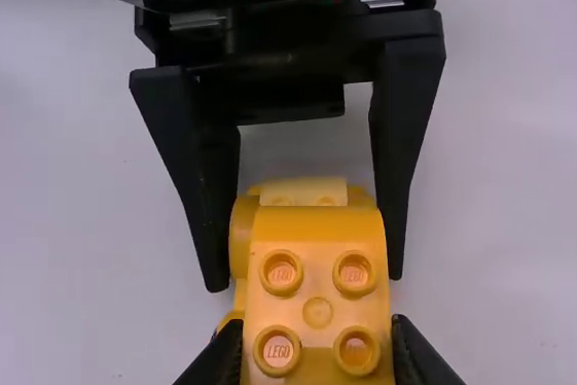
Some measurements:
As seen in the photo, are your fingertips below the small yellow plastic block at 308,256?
Yes
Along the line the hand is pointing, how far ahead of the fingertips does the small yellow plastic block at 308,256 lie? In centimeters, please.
0.6cm
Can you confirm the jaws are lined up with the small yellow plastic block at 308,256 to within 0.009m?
No
